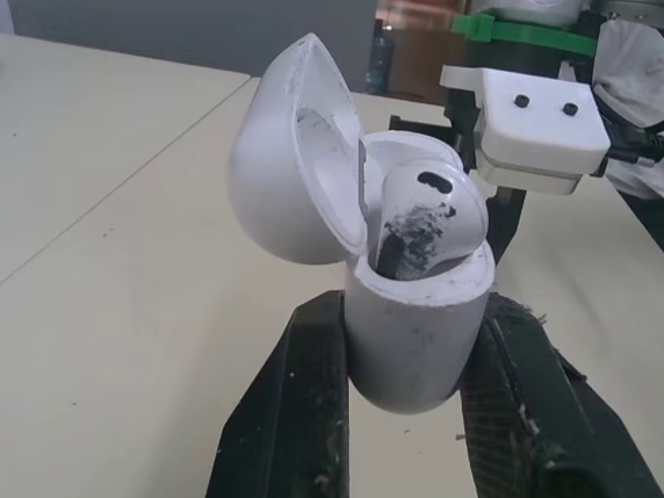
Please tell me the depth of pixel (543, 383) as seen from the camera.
The camera is 6.3 centimeters from pixel (543, 383).
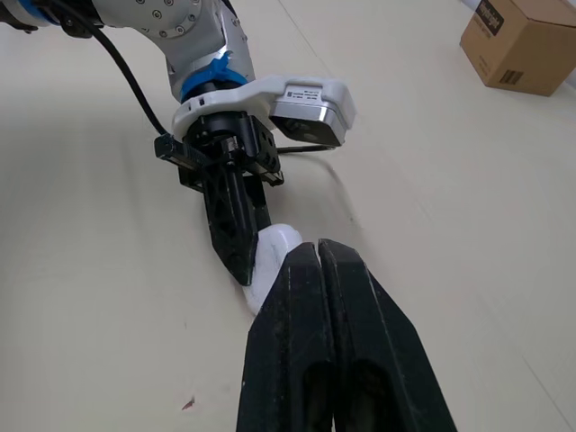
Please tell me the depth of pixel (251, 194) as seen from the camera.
The camera is 24.3 centimeters from pixel (251, 194).
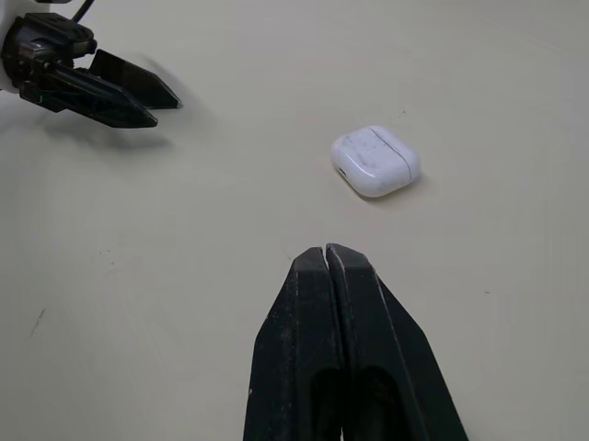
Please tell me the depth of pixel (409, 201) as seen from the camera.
The camera is 23.5 centimeters from pixel (409, 201).
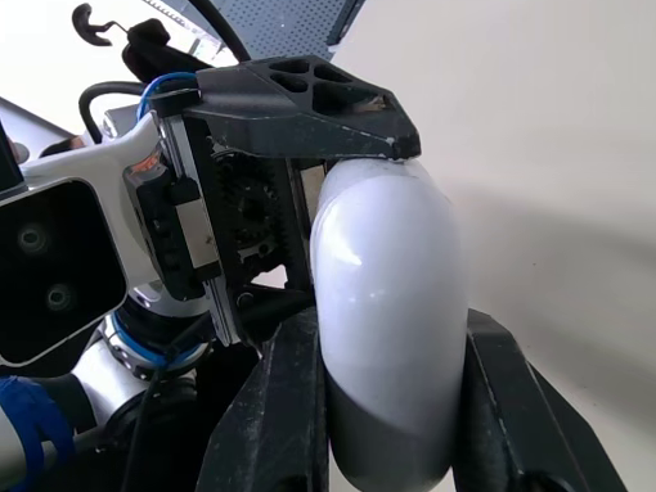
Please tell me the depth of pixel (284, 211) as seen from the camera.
The camera is 14.8 centimeters from pixel (284, 211).
